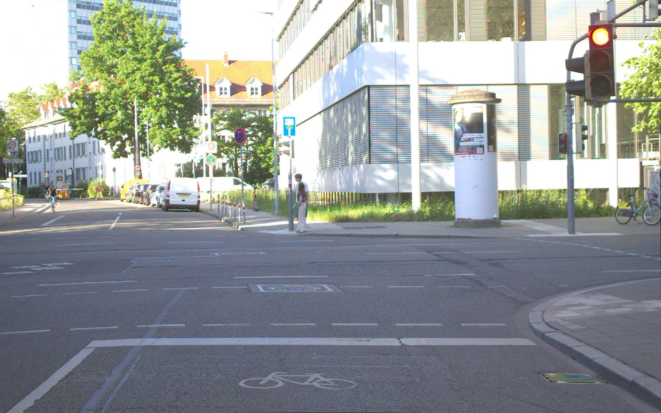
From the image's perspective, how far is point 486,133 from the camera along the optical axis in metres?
36.1

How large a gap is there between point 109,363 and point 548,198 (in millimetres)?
31556

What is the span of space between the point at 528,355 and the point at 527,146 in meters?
37.5

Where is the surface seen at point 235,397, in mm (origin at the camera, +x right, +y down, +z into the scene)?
(-669, 1399, 8518)

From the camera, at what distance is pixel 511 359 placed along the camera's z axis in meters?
10.6

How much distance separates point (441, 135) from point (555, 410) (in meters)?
39.3

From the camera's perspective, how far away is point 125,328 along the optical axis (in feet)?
41.5

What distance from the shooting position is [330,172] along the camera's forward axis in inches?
2516

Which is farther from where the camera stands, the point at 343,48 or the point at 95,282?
the point at 343,48

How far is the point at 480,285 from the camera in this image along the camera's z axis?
17459mm

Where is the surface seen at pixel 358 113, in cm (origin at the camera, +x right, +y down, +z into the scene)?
(134, -399, 5334)

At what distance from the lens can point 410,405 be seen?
8509 mm

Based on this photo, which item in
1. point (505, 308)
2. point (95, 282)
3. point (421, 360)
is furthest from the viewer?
point (95, 282)

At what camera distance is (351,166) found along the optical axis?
54.9m

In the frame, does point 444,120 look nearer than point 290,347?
No

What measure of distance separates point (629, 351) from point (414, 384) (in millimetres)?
2365

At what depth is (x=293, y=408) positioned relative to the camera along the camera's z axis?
821 cm

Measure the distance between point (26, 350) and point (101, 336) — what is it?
0.95 meters

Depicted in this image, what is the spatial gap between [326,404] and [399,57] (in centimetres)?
3932

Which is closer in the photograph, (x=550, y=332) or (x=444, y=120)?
(x=550, y=332)

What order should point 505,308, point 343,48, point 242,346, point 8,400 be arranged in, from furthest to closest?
point 343,48 > point 505,308 > point 242,346 > point 8,400

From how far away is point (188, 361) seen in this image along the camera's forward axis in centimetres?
1024

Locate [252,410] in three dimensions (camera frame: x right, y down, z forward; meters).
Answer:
(-0.52, 1.43, 8.13)
